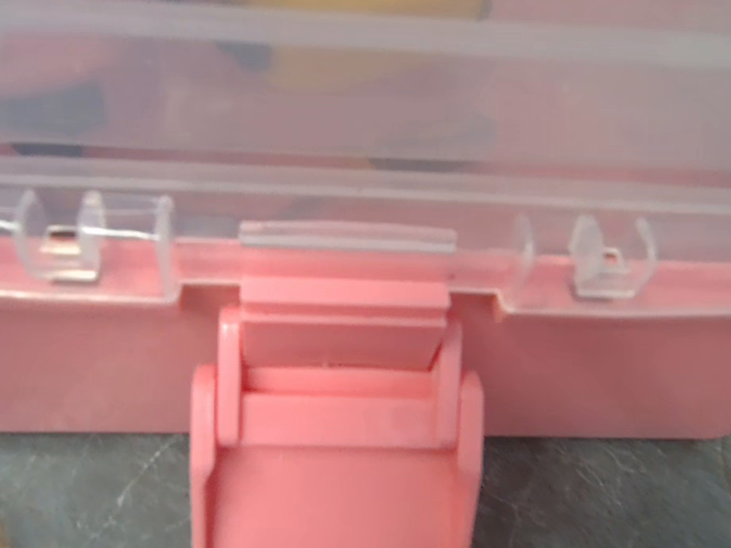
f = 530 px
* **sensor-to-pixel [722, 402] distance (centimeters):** 13.1
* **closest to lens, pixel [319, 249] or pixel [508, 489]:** pixel [319, 249]
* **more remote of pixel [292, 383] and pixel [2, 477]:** pixel [2, 477]
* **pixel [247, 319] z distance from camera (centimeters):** 7.7
